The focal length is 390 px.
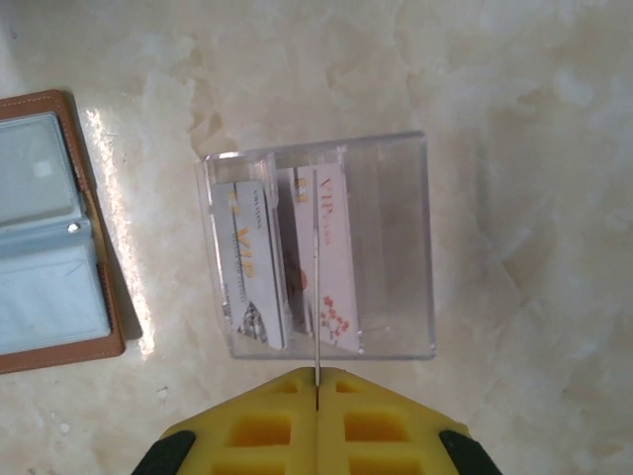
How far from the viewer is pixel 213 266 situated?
0.24m

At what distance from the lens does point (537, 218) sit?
22.8cm

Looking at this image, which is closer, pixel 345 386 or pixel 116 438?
pixel 345 386

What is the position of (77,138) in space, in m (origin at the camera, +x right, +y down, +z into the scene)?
(-0.139, -0.060, 0.224)

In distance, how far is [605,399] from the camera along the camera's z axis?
0.25 m

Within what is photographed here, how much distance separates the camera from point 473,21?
0.688ft

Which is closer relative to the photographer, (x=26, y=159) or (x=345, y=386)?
(x=345, y=386)

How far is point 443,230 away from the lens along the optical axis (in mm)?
231

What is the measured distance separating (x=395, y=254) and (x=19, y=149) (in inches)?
8.79

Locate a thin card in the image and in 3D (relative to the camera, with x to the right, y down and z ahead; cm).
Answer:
[334, 257], at (0.8, 0.7, 17.9)

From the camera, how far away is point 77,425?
0.26 m

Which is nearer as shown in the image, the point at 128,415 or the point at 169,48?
the point at 169,48

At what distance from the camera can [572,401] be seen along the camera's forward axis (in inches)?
9.81

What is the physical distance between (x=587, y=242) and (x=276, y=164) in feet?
0.62

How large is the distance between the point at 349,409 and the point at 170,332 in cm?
20.2

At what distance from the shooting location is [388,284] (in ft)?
0.78

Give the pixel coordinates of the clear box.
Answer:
(396, 247)

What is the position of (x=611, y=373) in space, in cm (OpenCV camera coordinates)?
(18.8, 8.4, 24.5)

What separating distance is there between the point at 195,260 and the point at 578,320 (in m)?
0.24
